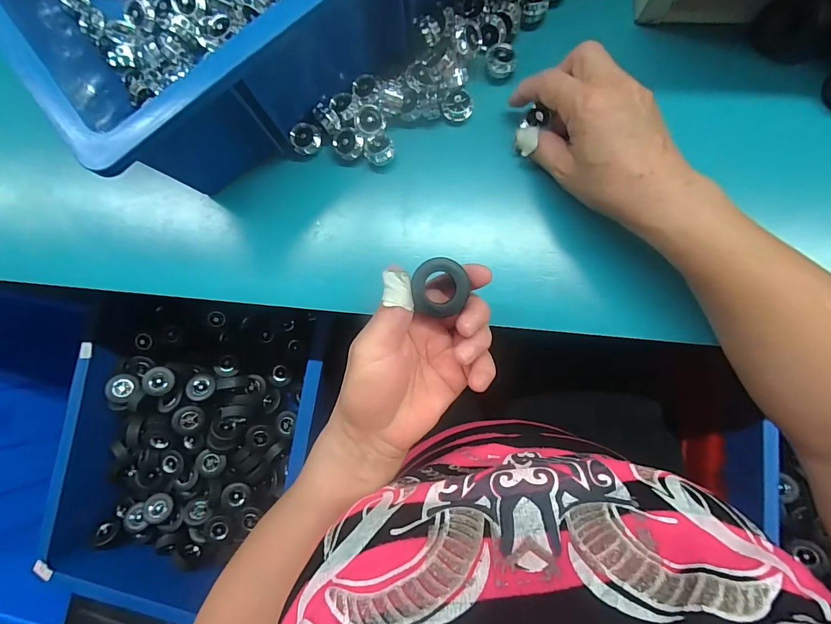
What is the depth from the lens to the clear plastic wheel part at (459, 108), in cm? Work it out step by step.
Edge pixels: (458, 87), (458, 123)
True span parallel to the image plane ~ 2.9 cm
Span in the image = 123 - 87 = 36 px
Focal length ~ 400 px
Distance from the camera = focal length * true span / span in the image = 400 * 2.9 / 36 = 32.2 cm
